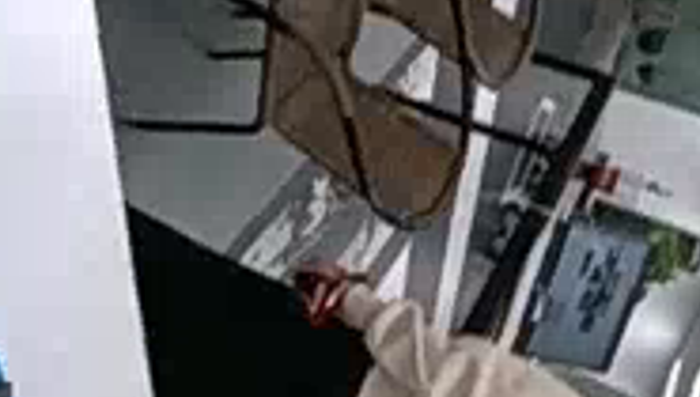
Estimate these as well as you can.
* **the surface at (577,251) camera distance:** 183 centimeters
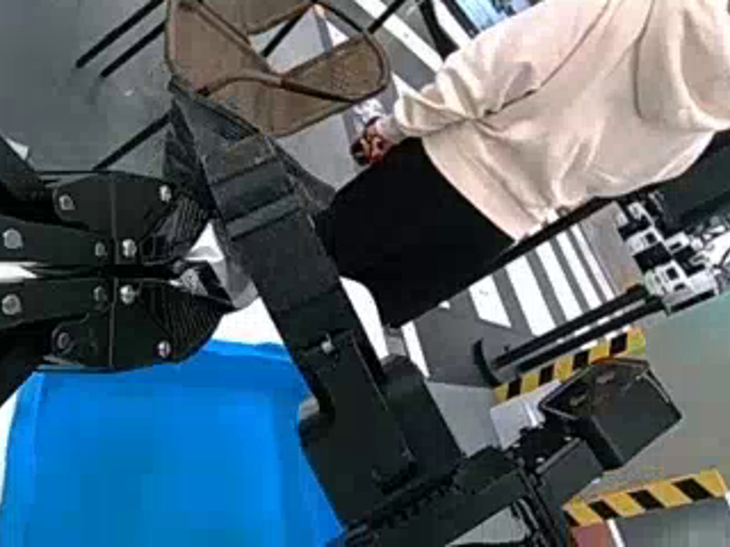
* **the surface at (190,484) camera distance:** 46 centimeters
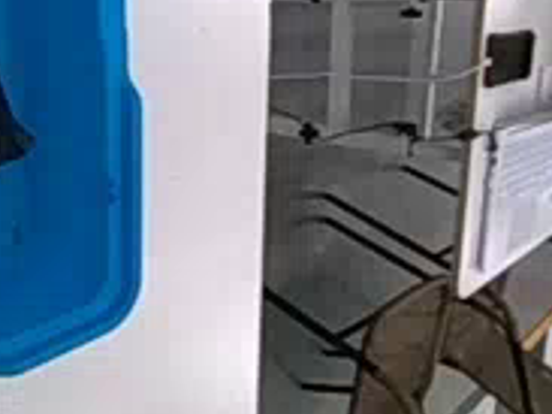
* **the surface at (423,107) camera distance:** 223 centimeters
